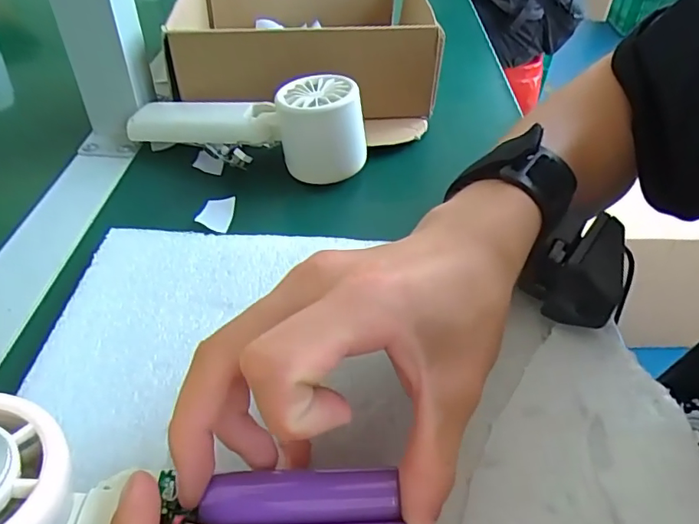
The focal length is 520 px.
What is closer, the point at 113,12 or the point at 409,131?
the point at 113,12

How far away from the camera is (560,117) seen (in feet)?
0.994

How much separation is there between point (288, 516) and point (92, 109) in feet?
1.106

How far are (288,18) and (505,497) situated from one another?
0.550 meters

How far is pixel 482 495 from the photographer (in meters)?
0.194

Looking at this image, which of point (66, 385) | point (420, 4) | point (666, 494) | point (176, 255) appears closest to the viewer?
point (666, 494)

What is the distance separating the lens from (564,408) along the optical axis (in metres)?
0.221

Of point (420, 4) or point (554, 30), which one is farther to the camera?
point (554, 30)

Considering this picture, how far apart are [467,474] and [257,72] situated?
1.059 ft

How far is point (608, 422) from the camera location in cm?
21.5

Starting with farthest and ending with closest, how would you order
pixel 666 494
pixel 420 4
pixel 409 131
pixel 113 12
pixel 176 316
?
pixel 420 4, pixel 409 131, pixel 113 12, pixel 176 316, pixel 666 494

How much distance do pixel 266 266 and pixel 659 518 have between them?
0.661ft

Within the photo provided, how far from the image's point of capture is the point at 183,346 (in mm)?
242

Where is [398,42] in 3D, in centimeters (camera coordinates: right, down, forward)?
(3.6, -16.0, 37.7)

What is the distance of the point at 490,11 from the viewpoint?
117.0cm

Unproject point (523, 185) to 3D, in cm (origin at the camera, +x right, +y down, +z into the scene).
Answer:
(8.0, -3.5, 23.9)

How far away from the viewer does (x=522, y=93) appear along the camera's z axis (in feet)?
4.377

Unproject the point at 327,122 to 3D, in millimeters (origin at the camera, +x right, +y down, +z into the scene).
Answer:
(-14, -87, 322)

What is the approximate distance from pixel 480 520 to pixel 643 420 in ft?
0.279

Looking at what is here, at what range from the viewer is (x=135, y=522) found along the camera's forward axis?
0.140 m

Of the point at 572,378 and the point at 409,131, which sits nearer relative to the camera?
the point at 572,378

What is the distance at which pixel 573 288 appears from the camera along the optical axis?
23.6cm

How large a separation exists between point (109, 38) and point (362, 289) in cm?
30.3
